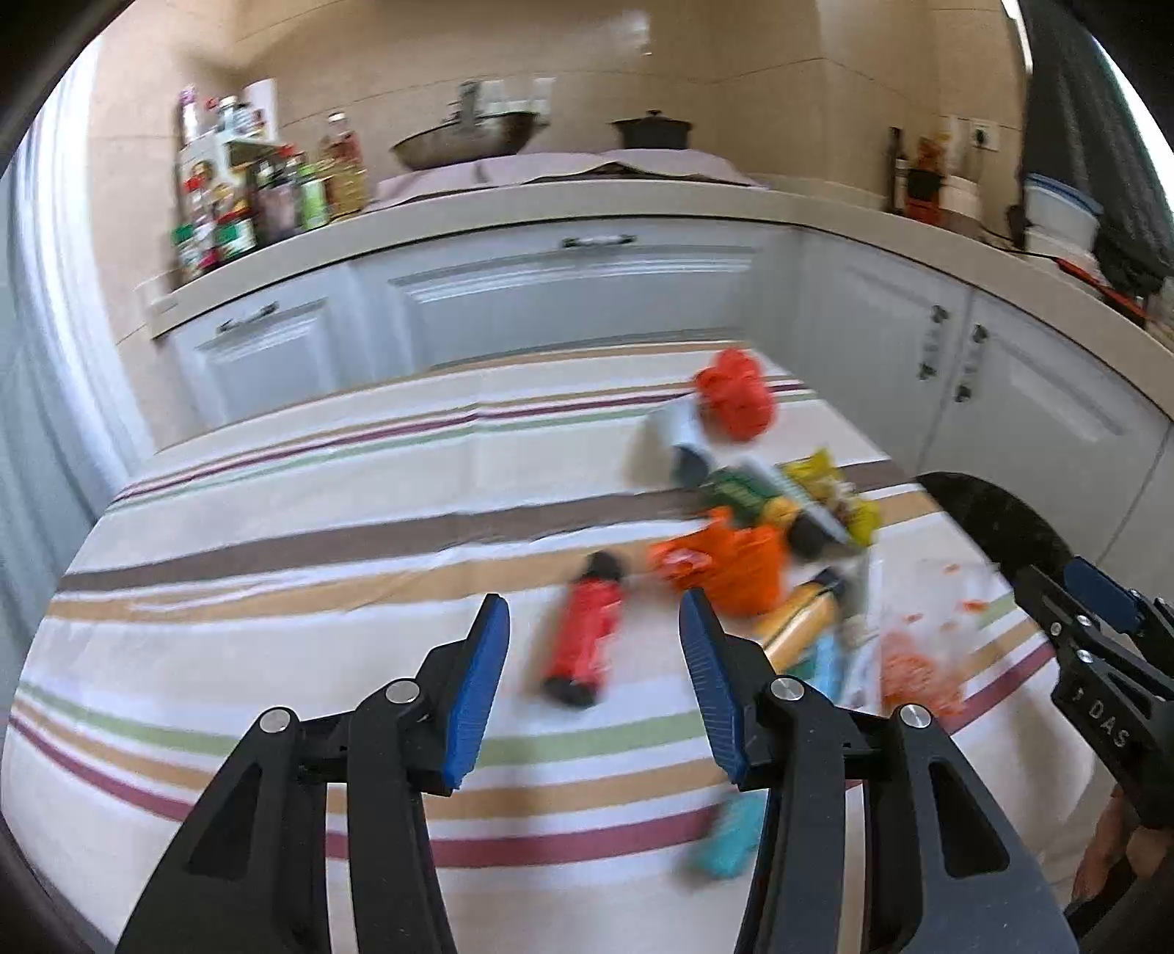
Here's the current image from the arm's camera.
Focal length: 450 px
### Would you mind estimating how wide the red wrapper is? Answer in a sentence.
I'd estimate 24 millimeters.

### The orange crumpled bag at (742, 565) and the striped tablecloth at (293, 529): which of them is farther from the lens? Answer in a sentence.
The striped tablecloth is more distant.

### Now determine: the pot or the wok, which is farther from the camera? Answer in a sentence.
That would be the pot.

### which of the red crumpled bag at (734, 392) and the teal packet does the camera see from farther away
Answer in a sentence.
My answer is the red crumpled bag.

